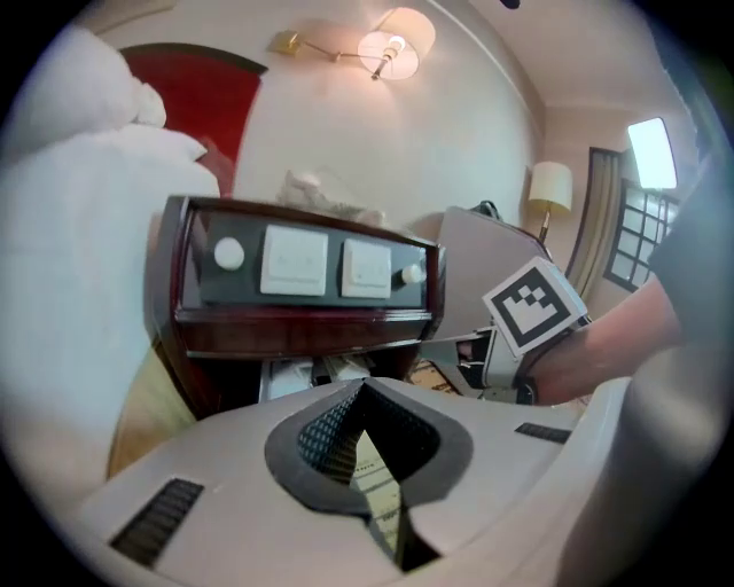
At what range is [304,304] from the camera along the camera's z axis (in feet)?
0.789

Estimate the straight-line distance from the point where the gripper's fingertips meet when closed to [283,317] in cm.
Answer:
16.5

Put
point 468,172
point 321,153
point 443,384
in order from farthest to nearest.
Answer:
point 468,172 → point 443,384 → point 321,153

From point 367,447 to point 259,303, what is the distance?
468 millimetres

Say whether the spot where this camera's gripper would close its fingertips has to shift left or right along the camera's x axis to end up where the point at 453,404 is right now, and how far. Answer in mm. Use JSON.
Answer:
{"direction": "right", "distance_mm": 34}

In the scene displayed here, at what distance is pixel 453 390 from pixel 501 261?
1.783 ft

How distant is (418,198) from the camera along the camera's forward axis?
2.620 ft

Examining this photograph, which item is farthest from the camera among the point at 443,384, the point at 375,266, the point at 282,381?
the point at 443,384

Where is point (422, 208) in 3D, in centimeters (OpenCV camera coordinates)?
(30.9, -42.2, 83.2)

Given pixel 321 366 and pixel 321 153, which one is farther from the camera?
pixel 321 153

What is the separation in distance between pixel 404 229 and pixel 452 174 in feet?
1.488

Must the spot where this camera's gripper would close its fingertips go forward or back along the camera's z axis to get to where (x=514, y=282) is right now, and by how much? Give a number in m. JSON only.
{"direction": "forward", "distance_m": 0.022}

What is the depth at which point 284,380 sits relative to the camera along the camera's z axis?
34.0 centimetres

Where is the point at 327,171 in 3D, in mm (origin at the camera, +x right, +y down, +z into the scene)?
(-137, -452, 585)

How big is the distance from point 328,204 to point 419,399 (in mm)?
284

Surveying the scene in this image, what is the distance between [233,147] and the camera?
1.321 feet

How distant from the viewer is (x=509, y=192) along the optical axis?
1101 millimetres

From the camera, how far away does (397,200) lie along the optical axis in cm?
75.8

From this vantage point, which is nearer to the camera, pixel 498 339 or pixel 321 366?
pixel 498 339

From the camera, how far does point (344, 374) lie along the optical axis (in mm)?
417

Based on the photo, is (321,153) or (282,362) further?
(321,153)

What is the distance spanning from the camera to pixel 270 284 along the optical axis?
0.694ft

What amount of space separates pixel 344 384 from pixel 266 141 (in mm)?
750

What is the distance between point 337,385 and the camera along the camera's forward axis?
0.097 metres

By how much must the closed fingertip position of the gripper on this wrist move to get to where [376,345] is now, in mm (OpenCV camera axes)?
(18, 56, 215)

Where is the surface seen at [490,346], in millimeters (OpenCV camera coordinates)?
(121, 55, 139)

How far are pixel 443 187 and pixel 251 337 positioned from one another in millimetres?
1058
